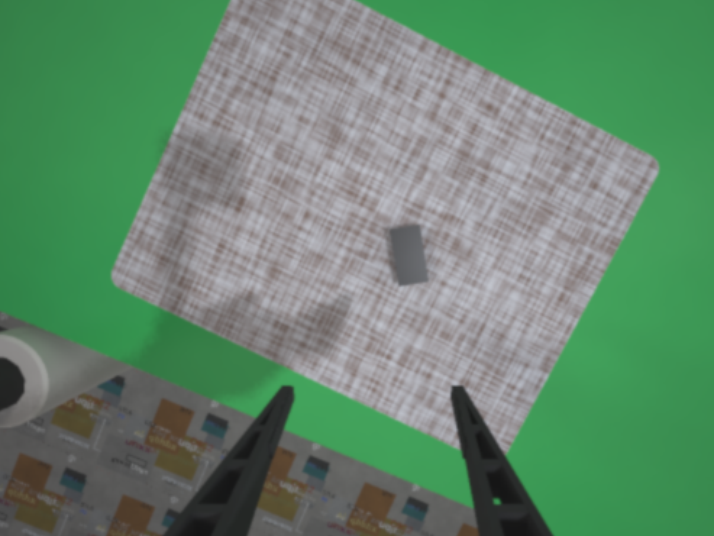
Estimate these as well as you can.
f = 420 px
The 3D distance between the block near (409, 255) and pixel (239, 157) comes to 18 centimeters.
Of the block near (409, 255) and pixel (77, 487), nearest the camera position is the block near (409, 255).
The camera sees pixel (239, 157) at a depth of 40 centimeters.
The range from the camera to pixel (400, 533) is 141 centimeters.
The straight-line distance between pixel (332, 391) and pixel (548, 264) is 25 centimeters.
